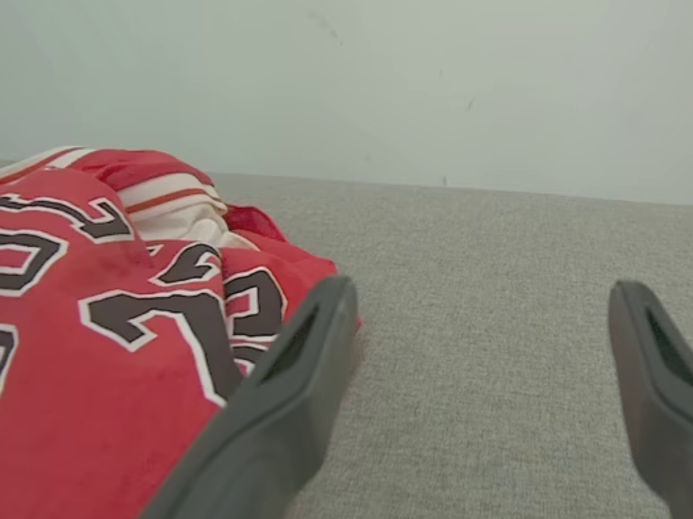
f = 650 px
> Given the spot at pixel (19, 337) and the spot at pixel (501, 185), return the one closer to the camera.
the spot at pixel (19, 337)
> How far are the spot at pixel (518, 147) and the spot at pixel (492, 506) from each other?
0.541 metres
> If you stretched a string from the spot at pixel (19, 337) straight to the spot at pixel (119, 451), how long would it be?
0.052 metres
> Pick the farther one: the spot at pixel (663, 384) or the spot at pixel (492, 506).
the spot at pixel (492, 506)
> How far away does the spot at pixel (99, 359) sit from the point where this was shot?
0.207 metres
